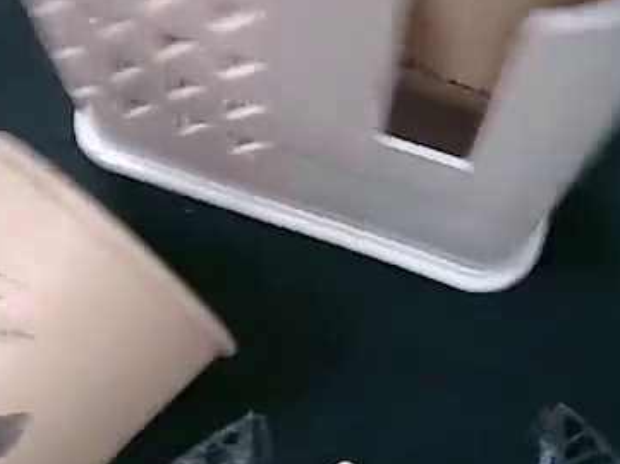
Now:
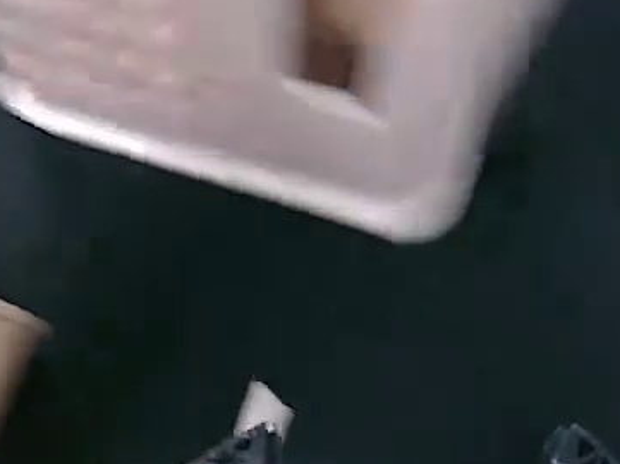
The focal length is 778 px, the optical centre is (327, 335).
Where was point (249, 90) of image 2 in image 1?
[336, 132]
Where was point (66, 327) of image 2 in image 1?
hidden
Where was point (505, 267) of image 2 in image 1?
[578, 326]
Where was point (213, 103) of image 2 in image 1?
[297, 145]
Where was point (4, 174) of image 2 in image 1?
hidden
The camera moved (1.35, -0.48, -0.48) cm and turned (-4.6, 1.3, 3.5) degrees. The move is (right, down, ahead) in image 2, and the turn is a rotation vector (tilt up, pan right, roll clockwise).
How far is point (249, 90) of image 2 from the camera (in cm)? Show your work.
Same point in image 1: (336, 132)
Lens distortion: small
With the camera's turn undone = (336, 132) rotated by (4.6, -1.3, -3.5) degrees = (304, 64)
Shift in x = 304 - 249 = 55 px
Pixels from centre = 304 - 327 = -23 px
Depth = (focal length * move right - pixels from centre * move ahead) / shift = (778 * 1.35 - (-23) * (-0.48)) / 55 = (1050.3 - 11.04) / 55 = 1039.26 / 55 = 18.9 cm
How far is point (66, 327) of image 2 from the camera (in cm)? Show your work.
Same point in image 1: hidden, so can't triangulate
Estimated depth ≈ 21.8 cm
